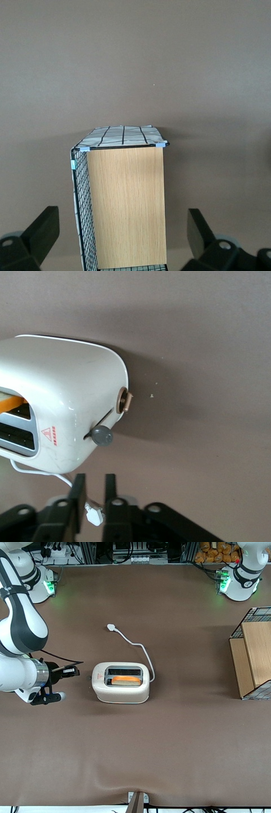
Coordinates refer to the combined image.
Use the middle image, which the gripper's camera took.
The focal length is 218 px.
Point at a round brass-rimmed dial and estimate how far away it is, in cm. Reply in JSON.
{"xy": [123, 401], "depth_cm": 31.3}
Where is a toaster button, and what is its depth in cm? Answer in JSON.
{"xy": [103, 435], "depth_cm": 22.6}
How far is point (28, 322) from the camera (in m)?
0.373
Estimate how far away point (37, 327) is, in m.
0.370
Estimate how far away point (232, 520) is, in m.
0.374
